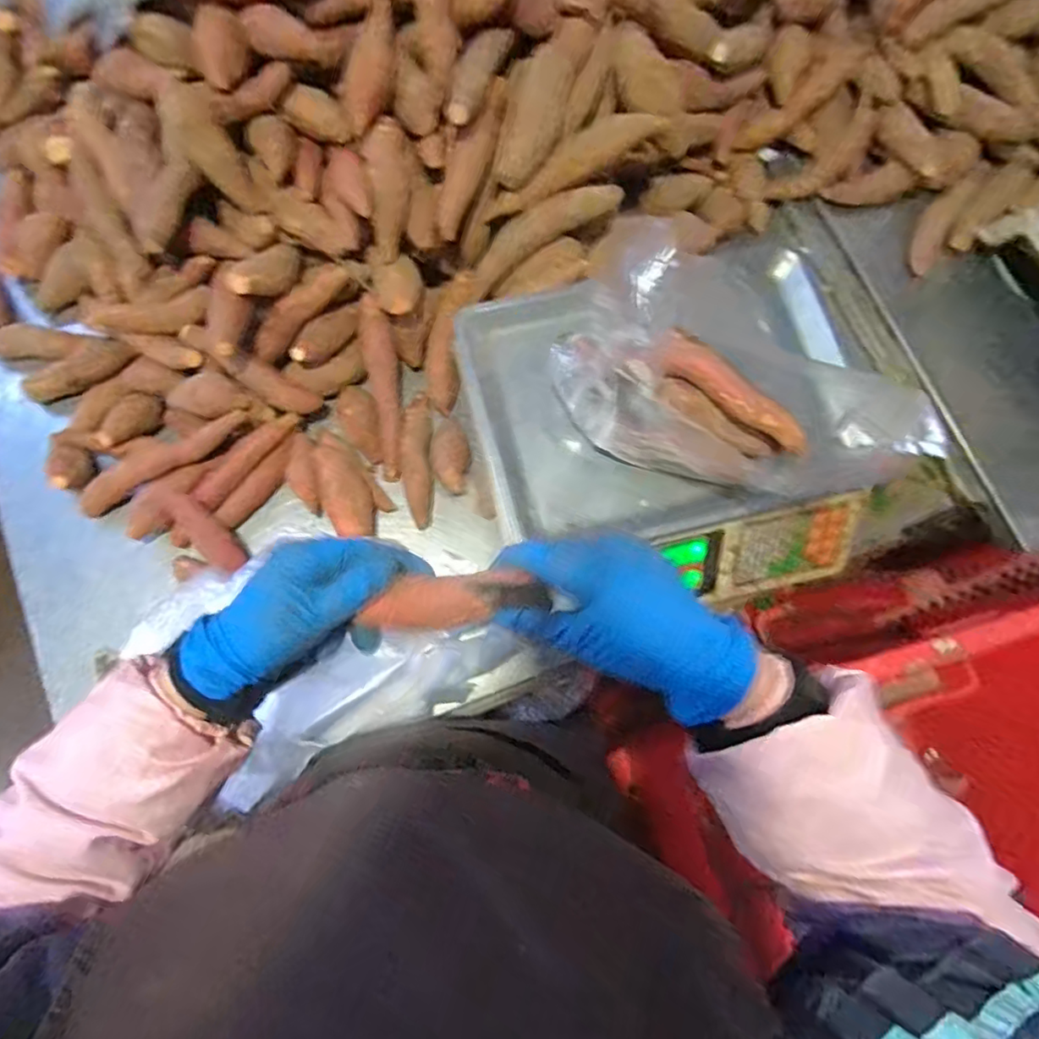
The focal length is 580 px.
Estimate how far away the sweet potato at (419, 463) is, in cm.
61.5
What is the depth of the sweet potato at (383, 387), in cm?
59.8
